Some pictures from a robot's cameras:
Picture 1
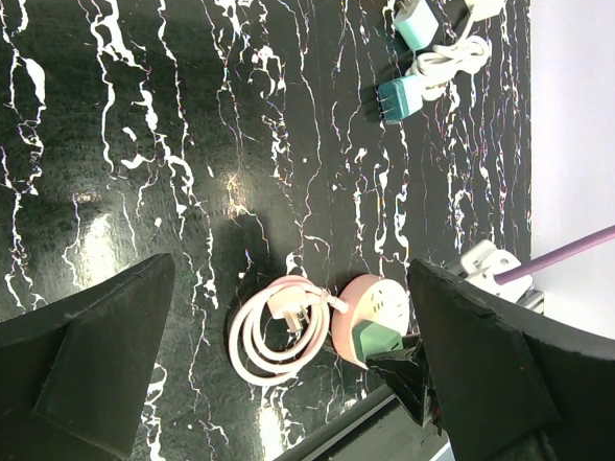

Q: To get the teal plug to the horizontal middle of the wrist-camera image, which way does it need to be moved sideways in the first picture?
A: Left
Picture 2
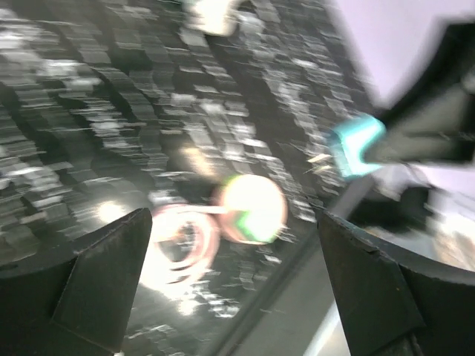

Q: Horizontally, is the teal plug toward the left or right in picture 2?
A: Right
